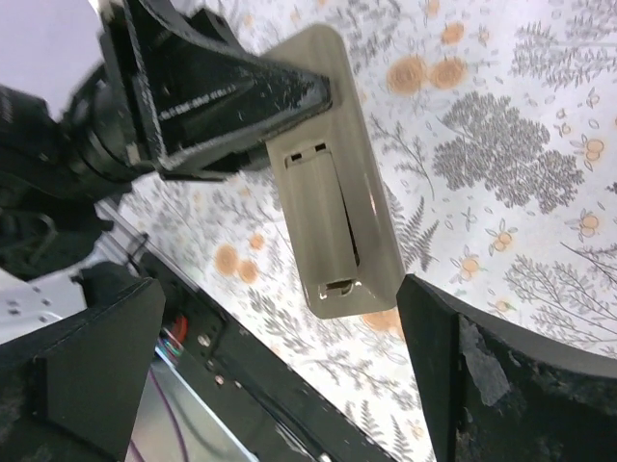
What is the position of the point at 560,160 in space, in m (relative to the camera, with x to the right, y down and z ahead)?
(0.204, -0.057, 0.350)

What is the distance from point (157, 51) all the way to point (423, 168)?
0.280m

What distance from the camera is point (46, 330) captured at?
0.090m

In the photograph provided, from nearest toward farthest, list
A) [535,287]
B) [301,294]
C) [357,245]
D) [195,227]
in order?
[357,245] < [535,287] < [301,294] < [195,227]

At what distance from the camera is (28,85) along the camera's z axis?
23.18 inches

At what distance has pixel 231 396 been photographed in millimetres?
507

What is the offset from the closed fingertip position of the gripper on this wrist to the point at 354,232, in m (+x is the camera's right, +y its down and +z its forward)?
(0.030, -0.019, 0.033)

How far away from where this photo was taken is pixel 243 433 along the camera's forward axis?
0.493 m

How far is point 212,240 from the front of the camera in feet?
1.814

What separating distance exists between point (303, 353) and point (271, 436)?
106 mm

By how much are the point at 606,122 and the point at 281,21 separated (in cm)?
36.9

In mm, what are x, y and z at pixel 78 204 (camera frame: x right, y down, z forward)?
(-163, -19, 284)

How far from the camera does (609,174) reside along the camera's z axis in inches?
13.07

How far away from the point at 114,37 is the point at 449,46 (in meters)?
0.318

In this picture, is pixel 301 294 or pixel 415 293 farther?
pixel 301 294

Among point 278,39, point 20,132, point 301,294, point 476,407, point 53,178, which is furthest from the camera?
point 278,39

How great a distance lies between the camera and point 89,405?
0.090m

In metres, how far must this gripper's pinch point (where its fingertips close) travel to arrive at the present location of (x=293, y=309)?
0.333

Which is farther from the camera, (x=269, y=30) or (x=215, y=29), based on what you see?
(x=269, y=30)

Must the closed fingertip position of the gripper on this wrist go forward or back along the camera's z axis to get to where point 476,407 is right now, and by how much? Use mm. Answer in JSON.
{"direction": "back", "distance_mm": 56}

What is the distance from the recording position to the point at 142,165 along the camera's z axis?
199 mm

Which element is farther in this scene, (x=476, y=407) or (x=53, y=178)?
(x=53, y=178)

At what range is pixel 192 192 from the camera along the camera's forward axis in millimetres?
583

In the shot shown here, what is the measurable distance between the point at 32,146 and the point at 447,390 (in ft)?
0.815

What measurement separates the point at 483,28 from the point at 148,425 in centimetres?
63.9

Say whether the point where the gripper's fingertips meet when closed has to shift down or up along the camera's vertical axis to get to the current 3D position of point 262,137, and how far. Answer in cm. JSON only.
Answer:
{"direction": "up", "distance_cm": 6.2}

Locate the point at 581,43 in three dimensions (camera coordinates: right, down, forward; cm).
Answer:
(22.0, -15.1, 35.0)
